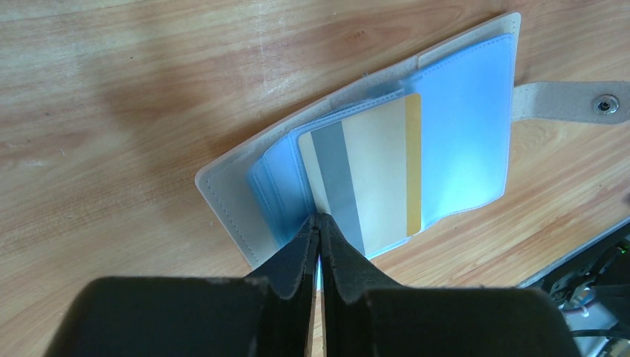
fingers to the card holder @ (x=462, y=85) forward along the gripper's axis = 45 mm
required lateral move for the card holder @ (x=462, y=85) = Right
